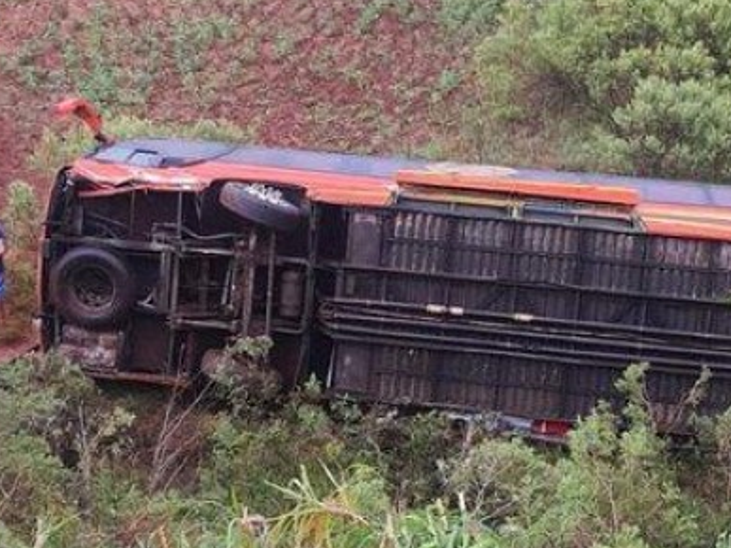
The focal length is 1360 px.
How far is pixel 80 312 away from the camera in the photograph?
30.7 feet

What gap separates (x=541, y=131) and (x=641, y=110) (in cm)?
183

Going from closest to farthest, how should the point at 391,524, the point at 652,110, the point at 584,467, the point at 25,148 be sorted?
1. the point at 391,524
2. the point at 584,467
3. the point at 652,110
4. the point at 25,148

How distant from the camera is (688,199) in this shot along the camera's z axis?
9.33 metres

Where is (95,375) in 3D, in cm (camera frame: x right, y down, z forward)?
(-182, 69, 936)

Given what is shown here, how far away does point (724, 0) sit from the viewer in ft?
41.1

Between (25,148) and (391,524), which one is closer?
(391,524)

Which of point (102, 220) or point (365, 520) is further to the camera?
point (102, 220)

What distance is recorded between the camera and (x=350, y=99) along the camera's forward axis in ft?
54.0

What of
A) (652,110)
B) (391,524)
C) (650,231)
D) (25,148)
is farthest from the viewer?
(25,148)

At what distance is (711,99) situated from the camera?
1193cm

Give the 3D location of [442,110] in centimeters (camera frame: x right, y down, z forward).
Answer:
(91, -192, 1599)

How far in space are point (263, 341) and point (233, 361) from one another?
1.23 ft

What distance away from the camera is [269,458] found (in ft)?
27.6

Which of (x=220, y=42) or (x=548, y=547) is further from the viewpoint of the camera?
(x=220, y=42)

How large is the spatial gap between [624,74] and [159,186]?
17.4 feet

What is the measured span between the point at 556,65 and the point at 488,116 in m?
1.13

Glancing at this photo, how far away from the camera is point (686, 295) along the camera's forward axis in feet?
28.3

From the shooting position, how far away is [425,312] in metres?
8.84

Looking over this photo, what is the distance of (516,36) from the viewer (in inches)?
544

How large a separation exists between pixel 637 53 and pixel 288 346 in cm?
512

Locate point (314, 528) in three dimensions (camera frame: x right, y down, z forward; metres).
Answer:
(-0.21, 1.06, 5.64)

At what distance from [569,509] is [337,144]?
31.5ft
